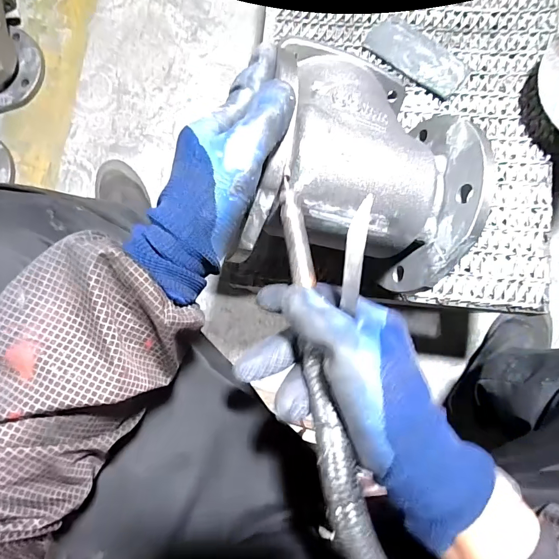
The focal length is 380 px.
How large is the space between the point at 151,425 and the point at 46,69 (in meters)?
0.779

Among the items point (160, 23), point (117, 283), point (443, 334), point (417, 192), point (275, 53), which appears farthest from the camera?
point (160, 23)

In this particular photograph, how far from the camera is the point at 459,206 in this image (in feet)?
1.086

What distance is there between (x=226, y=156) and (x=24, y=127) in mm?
739

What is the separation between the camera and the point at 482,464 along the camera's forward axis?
19.6 centimetres

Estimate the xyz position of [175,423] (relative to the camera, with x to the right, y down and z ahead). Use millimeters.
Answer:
(-79, 110, 290)

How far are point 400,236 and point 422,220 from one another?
0.075 feet

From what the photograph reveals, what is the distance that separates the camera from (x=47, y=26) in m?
0.763

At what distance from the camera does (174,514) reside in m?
0.276

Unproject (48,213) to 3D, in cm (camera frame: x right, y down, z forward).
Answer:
(-16.3, -4.7, 26.8)

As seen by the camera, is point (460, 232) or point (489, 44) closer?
point (460, 232)

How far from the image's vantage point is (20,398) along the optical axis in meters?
0.196

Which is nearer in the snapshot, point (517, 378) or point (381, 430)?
point (381, 430)

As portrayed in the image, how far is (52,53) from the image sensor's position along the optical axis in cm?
74.7

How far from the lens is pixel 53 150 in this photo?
0.735m

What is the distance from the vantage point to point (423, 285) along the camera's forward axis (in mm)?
360

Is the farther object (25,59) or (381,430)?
(25,59)

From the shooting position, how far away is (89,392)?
205 mm

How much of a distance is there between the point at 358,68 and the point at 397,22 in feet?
0.697

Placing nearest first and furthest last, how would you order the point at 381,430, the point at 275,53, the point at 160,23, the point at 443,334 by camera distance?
the point at 381,430 < the point at 275,53 < the point at 443,334 < the point at 160,23

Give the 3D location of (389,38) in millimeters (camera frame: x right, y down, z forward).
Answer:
(146, -319, 504)

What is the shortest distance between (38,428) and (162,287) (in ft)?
0.320

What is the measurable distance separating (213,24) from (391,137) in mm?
600
